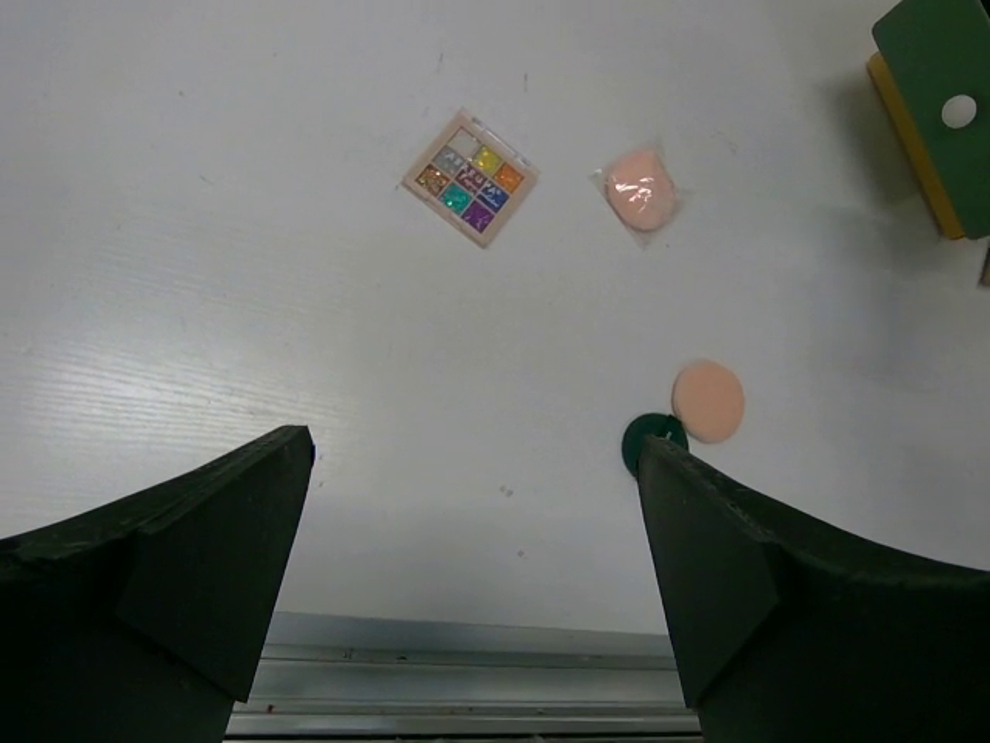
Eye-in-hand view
(1) What's the spacing between the jaw tips and the small square multicolour palette? Roughly is fine.
Solution: About 31 centimetres.
